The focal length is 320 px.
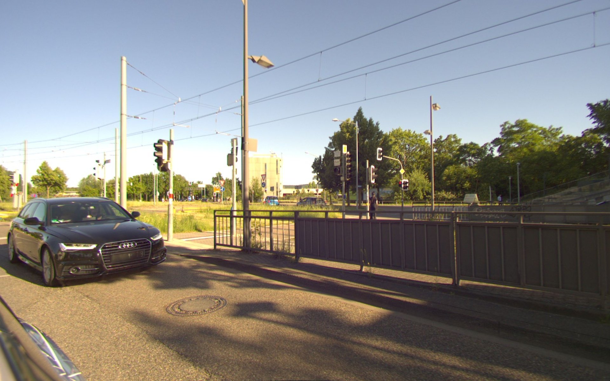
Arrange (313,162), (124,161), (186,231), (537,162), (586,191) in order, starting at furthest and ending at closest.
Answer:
(537,162) > (313,162) > (586,191) > (124,161) > (186,231)

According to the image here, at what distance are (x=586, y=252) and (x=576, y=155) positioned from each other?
63909 millimetres

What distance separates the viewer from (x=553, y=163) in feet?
177

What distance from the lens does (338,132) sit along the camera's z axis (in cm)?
4851

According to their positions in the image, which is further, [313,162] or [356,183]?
[313,162]

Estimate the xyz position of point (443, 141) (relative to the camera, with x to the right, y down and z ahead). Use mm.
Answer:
(32062, -10358, 70981)

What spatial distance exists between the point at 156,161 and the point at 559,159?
64.0m

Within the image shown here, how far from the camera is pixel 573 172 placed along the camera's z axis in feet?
165

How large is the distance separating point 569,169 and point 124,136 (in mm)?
62835

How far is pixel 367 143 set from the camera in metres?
37.5

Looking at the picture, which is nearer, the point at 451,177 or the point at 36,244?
the point at 36,244

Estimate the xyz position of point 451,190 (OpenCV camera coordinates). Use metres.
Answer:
(30.43, 0.20, 63.56)

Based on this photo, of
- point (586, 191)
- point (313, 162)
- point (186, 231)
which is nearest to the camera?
point (186, 231)

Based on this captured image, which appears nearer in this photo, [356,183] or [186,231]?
[186,231]

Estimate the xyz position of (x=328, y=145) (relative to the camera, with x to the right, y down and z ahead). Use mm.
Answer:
(4609, -6895, 50966)

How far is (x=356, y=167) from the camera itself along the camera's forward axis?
35502mm

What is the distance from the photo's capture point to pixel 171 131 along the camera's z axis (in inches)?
393

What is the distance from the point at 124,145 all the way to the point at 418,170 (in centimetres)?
6906

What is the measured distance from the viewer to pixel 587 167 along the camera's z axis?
167 ft

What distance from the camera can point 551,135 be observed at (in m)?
61.3

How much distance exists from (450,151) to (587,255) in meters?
76.0

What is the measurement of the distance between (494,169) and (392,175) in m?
14.4

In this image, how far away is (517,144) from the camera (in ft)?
193
